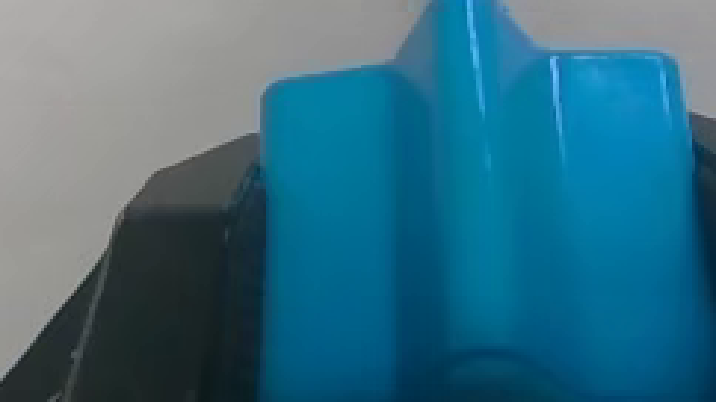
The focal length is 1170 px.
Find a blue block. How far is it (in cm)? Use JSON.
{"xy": [489, 282], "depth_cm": 7.0}
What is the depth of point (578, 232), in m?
0.076
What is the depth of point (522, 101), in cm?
8.0
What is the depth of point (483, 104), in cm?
7.7
